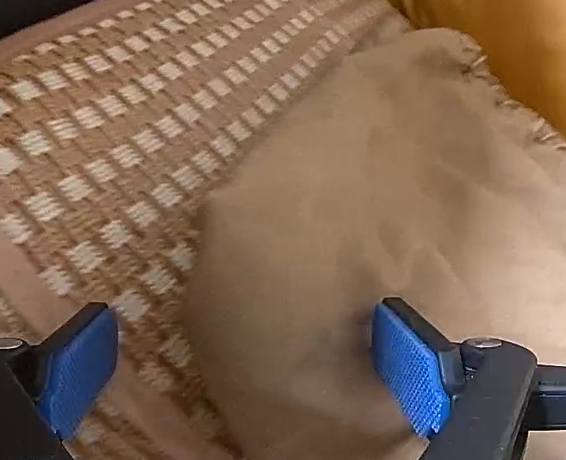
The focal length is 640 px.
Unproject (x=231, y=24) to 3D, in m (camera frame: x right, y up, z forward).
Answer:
(-0.026, 0.105, 0.316)

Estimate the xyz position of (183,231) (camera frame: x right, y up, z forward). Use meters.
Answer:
(-0.035, -0.001, 0.227)

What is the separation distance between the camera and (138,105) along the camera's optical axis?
24.7 centimetres

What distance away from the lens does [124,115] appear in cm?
24.1

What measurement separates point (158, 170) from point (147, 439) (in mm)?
103

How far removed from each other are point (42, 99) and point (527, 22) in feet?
1.148

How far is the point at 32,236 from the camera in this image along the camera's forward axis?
0.623ft

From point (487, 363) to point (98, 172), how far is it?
161mm

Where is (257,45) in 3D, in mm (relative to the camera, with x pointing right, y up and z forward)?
(-13, 94, 318)

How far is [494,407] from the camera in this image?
8.2 centimetres

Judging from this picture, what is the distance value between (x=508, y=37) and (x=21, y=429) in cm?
44.2

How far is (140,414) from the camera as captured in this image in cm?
18.0

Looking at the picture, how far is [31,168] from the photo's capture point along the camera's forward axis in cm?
20.2

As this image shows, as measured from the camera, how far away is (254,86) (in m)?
0.297

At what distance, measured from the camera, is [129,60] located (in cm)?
25.8

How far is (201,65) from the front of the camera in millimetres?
283
